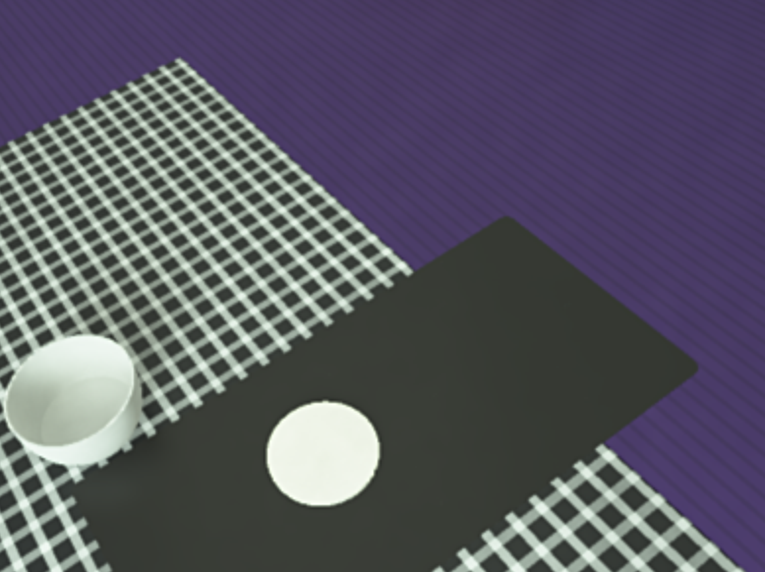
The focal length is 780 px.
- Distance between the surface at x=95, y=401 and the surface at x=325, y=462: 23 cm
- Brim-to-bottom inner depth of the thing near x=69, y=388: 5 cm
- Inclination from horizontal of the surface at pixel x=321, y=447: 0 degrees
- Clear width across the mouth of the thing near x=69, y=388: 11 cm
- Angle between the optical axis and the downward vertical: 39 degrees
